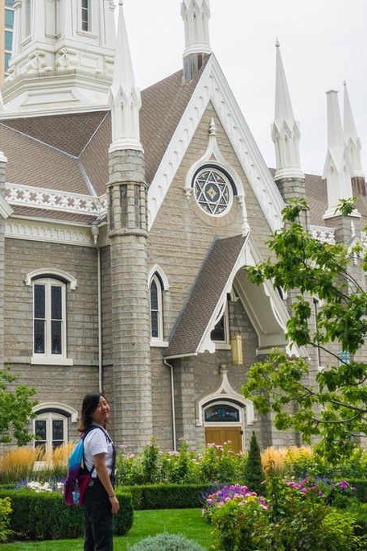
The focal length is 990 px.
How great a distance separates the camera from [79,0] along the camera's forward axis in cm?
4130

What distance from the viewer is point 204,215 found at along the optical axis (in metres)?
34.5

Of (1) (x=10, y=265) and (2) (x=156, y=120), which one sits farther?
(2) (x=156, y=120)

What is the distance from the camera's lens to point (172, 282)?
3311cm

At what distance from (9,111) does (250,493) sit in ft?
88.0

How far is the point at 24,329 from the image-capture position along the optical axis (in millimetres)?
30394

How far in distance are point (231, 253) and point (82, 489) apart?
952 inches

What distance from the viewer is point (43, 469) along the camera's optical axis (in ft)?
81.9

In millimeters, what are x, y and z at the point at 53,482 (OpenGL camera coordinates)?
(-3036, -4776, -23367)

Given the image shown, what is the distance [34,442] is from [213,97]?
1414 cm

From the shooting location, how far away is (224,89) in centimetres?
3611

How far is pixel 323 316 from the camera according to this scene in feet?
35.5

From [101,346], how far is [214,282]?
169 inches

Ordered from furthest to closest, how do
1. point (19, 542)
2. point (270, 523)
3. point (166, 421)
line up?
point (166, 421), point (19, 542), point (270, 523)

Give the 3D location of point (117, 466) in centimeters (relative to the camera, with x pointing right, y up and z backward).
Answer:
(-180, -506, -2696)

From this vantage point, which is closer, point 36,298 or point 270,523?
point 270,523

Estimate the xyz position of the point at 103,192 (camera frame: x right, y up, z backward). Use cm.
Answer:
(-273, 281, -3359)

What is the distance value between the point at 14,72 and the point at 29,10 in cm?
292

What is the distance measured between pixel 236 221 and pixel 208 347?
5556mm

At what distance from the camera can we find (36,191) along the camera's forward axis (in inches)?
1227

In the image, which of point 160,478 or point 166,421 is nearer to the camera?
point 160,478

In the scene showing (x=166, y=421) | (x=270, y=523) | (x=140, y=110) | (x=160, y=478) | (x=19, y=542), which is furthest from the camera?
(x=140, y=110)

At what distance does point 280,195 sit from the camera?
122 ft
